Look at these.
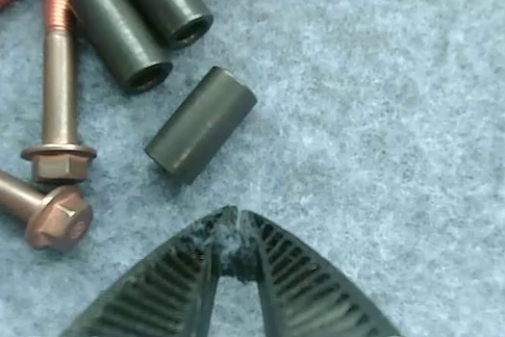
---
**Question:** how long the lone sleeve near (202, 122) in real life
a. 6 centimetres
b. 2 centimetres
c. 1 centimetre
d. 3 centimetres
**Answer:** d

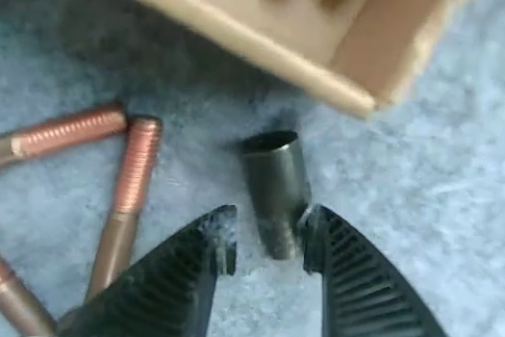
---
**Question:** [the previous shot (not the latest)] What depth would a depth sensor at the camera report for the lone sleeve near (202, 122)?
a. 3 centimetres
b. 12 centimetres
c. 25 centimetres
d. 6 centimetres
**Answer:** b

